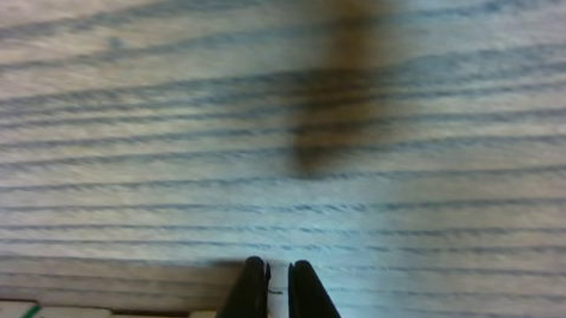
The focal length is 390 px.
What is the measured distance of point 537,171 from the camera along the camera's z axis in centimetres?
10.7

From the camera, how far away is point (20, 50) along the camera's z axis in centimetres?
11.3

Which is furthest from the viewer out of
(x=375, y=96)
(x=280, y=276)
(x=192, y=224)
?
(x=192, y=224)

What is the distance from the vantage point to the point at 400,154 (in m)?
0.11

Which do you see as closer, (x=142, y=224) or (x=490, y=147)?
(x=490, y=147)

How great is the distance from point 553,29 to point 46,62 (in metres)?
0.14

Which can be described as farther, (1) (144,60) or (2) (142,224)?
(2) (142,224)

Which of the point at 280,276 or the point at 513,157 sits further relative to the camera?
the point at 513,157

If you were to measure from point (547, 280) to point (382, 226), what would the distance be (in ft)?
0.18

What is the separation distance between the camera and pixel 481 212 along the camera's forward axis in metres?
0.11

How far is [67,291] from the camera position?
0.484ft

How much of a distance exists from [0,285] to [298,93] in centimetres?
13.7

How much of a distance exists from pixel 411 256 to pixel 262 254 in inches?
1.86

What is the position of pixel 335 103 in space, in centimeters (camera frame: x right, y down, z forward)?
(1.5, -1.5, 10.7)

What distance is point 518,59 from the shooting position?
0.316 ft

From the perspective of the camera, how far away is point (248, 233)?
12.7 centimetres

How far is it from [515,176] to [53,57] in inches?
5.41

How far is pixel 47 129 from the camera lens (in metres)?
0.12

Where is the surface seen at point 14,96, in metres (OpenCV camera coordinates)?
(-0.083, -0.019, 0.119)

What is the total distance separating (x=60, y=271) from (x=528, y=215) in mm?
158

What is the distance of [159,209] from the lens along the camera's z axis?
12.8cm

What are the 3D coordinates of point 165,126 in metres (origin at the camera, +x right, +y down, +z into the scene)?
(-0.035, -0.010, 0.117)

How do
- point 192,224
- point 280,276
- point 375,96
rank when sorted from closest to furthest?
point 280,276, point 375,96, point 192,224
